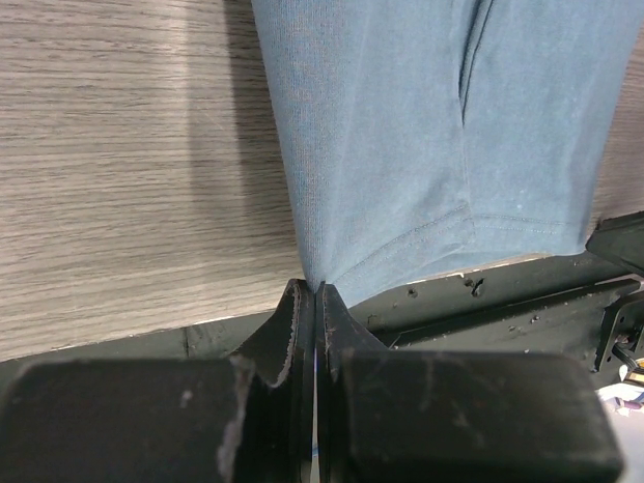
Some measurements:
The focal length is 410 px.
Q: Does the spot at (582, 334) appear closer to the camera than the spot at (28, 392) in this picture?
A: No
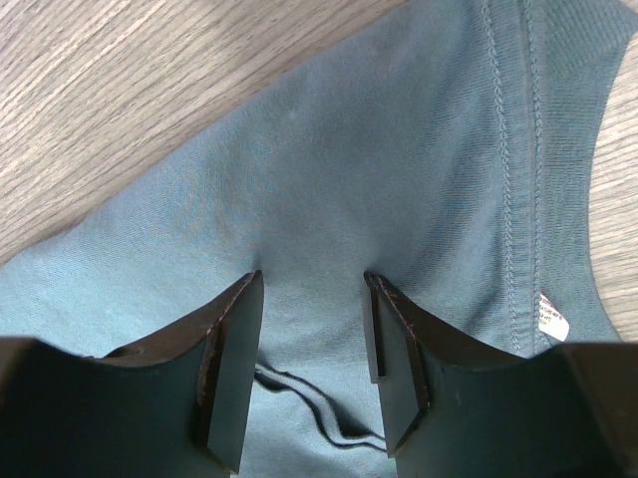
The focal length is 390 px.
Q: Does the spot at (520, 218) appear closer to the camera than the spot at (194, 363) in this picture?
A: No
